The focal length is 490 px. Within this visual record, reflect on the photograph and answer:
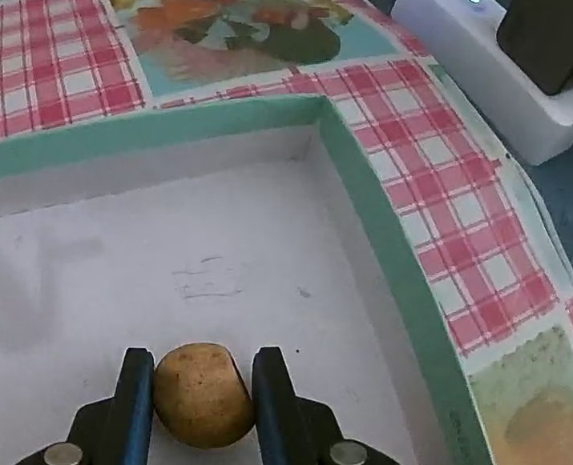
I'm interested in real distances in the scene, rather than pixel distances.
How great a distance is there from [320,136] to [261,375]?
8.6cm

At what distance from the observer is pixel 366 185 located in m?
0.146

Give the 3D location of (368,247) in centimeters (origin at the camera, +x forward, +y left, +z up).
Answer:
(14.8, -2.5, -0.5)

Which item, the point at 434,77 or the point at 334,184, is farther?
the point at 434,77

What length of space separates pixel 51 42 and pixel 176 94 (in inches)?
2.88

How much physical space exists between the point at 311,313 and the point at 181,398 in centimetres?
5.4

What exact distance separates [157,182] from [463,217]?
11.4cm

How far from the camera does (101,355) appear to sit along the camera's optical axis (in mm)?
129

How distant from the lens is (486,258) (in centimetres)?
17.5

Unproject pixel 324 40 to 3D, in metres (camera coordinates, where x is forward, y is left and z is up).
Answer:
(0.214, -0.020, 0.088)

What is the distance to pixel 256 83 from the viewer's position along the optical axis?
19.0 cm

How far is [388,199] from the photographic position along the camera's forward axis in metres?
0.138

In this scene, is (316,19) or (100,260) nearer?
(100,260)

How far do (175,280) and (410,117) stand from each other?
0.389 ft

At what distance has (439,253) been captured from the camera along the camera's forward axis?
0.172 metres

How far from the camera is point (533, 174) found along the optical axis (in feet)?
0.686

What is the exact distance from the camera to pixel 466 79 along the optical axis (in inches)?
8.83

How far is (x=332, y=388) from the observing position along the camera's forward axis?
137mm

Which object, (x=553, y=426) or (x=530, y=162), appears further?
(x=530, y=162)

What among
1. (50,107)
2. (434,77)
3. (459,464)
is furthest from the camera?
(434,77)

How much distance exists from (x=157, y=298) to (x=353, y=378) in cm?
6.3

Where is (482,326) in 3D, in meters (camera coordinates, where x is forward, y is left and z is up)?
(0.161, -0.070, -0.032)

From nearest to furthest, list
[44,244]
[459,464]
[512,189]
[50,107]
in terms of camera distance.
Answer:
[459,464], [44,244], [50,107], [512,189]
